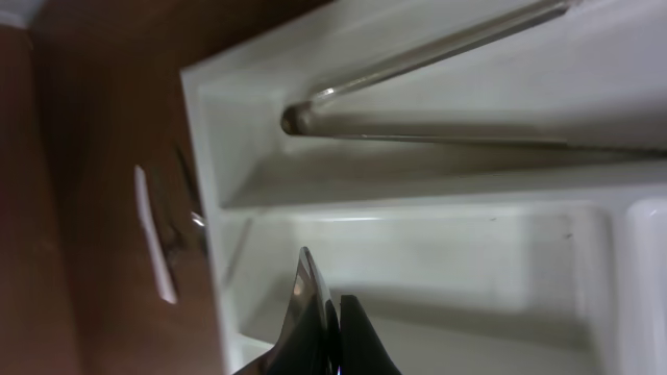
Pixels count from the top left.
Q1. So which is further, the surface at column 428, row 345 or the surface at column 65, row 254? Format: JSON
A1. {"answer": "surface at column 65, row 254"}

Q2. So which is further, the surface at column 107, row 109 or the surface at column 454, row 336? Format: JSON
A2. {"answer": "surface at column 107, row 109"}

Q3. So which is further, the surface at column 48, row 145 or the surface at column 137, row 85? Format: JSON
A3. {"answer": "surface at column 48, row 145"}

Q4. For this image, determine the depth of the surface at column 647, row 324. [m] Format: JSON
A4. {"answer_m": 0.130}

